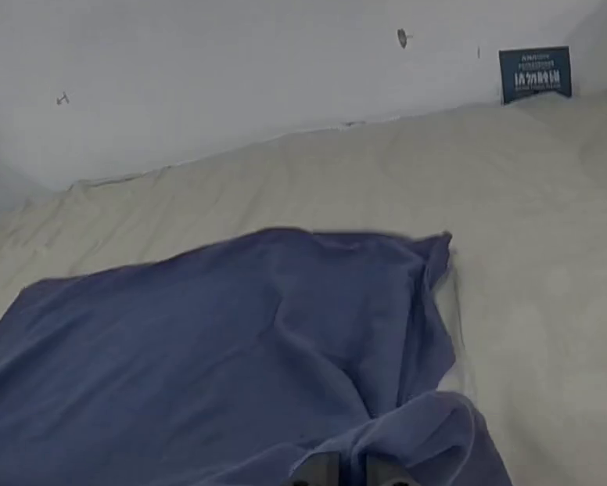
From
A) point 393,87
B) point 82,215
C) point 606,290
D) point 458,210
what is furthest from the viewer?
point 393,87

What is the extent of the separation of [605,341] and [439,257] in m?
0.185

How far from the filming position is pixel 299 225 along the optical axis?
597 millimetres

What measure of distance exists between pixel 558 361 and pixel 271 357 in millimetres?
238

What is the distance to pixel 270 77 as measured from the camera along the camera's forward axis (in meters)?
1.077

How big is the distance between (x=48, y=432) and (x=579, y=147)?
0.792 meters

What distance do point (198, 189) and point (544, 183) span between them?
629 mm

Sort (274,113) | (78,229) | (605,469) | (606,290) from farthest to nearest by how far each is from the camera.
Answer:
(274,113), (78,229), (606,290), (605,469)

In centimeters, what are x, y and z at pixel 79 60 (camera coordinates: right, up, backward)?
(-66.0, 52.6, -113.3)

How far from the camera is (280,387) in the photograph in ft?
1.123

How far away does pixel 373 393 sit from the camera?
30.6 cm

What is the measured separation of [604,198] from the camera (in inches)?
17.79

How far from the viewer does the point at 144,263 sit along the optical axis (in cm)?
61.3

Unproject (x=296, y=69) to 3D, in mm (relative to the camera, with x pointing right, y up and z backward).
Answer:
(-24, 430, -1053)

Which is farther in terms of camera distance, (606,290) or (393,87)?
(393,87)

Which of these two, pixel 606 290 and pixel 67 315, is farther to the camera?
pixel 67 315

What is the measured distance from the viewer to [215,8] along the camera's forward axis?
1.006 metres

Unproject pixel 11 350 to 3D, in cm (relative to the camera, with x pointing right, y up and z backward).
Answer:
(-38.5, -13.1, -49.4)

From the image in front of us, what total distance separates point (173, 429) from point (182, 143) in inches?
39.35

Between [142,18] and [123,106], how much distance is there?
10.11 inches

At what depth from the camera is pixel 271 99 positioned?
1104 mm

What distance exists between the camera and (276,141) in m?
1.039

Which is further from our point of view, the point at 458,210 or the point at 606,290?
the point at 458,210
